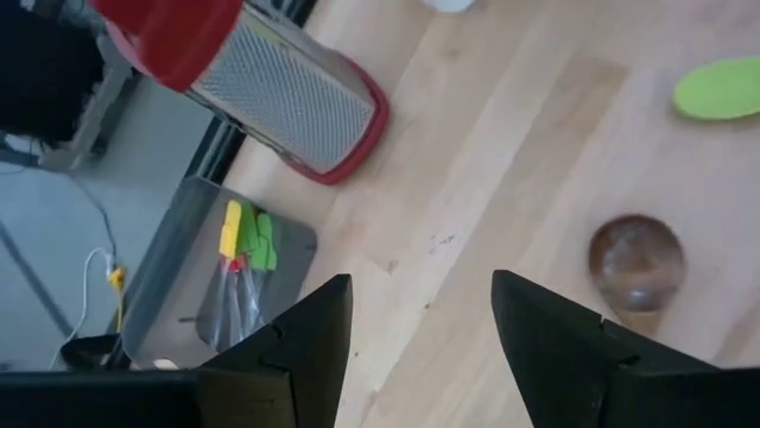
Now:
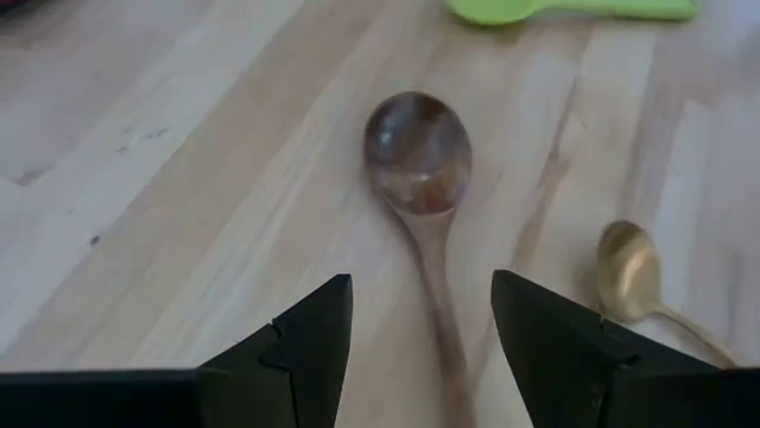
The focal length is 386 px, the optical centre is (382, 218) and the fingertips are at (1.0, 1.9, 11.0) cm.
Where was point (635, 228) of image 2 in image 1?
out of view
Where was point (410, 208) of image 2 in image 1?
[626, 307]
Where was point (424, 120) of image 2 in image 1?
[638, 243]
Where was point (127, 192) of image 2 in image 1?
[438, 278]
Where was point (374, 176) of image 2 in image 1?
[596, 282]
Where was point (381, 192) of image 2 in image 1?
[602, 292]
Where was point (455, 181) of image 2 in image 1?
[666, 289]
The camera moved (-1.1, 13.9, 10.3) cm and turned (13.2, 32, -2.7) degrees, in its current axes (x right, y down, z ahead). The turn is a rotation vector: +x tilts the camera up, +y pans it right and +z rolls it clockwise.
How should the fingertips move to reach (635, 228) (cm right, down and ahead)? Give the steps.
Match in image 1: out of view, so can't triangulate
Estimated depth ~ 19.4 cm
Right of the camera ~ 12.9 cm
Down from the camera ~ 0.5 cm
From the fingertips = (right, down, depth) - fingertips = (12.9, 0.5, 19.4) - (1.0, 1.9, 11.0) = (11.9, -1.4, 8.4) cm
If I closed now, would that point be between the fingertips? no
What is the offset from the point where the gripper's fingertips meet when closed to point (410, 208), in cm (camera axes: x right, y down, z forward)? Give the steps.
Match in image 1: (626, 307)
Lens distortion: small
With the camera's turn undone = (626, 307) rotated by (-13.2, -32, 2.7) degrees = (385, 392)
Shift in y = 392 - 208 = 184 px
Pixels from centre = 392 - 218 = 174 px
Depth = (focal length * move down - pixels from centre * move ahead) / shift = (386 * 13.9 - 174 * 10.3) / 184 = (5365.4 - 1792.2) / 184 = 3573.2 / 184 = 19.4 cm
Right of the camera = (x - centre x) * depth / focal length = (410 - 382) * 19.4 / 386 = 1.4 cm
Down from the camera = (y - centre y) * depth / focal length = (208 - 218) * 19.4 / 386 = -0.5 cm
From the fingertips = (right, down, depth) - fingertips = (1.4, -0.5, 19.4) - (1.0, 1.9, 11.0) = (0.4, -2.4, 8.4) cm
If I closed now, would that point be between the fingertips? no
